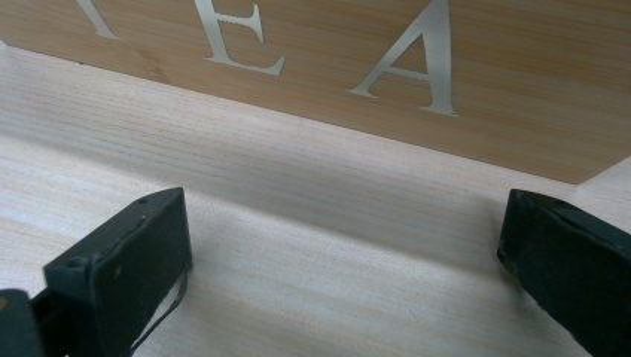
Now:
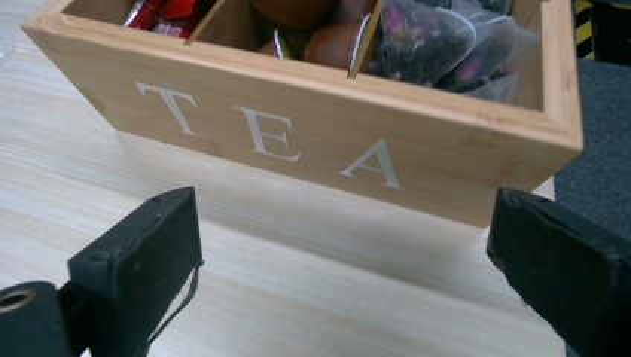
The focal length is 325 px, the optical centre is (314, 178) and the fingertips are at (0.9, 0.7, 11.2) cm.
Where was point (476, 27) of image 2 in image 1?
out of view
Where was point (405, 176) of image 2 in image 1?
[468, 86]
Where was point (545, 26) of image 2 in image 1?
out of view
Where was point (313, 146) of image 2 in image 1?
[307, 35]
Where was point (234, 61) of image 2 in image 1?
out of view
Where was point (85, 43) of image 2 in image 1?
out of view
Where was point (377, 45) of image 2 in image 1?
out of view
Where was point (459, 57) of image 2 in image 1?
out of view
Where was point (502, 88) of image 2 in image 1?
out of view
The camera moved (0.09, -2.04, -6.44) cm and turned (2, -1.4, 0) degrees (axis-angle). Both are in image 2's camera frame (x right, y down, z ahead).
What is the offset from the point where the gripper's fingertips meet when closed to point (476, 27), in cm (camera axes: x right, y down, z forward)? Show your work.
Match in image 1: out of view, so can't triangulate
Depth ≈ 14.8 cm
Right of the camera = (x − centre x) × depth / focal length = (476 − 314) × 14.8 / 325 = 7.4 cm
Down from the camera = (y − centre y) × depth / focal length = (27 − 178) × 14.8 / 325 = -6.9 cm
Offset = (right, down, depth) − fingertips = (7.4, -6.9, 14.8) − (0.9, 0.7, 11.2) = (6.5, -7.6, 3.6) cm
Between the fingers? no
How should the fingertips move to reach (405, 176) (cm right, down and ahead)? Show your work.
Match in image 1: (468, 86)
Lens distortion: small
With the camera's turn undone = (468, 86) rotated by (-2, 1.4, 0) degrees = (476, 97)
Shift in y = 97 − 176 = -79 px
Pixels from centre = 97 − 178 = -81 px
Depth = (focal length × move down − pixels from centre × move ahead) / shift = (325 × (-2.04) − (-81) × (-6.44)) / (-79) = (-663 − 521.64) / (-79) = -1184.64 / (-79) = 15.0 cm
Right of the camera = (x − centre x) × depth / focal length = (405 − 314) × 15.0 / 325 = 4.2 cm
Down from the camera = (y − centre y) × depth / focal length = (176 − 178) × 15.0 / 325 = -0.1 cm
Offset = (right, down, depth) − fingertips = (4.2, -0.1, 15.0) − (0.9, 0.7, 11.2) = (3.3, -0.8, 3.8) cm
Between the fingers? no
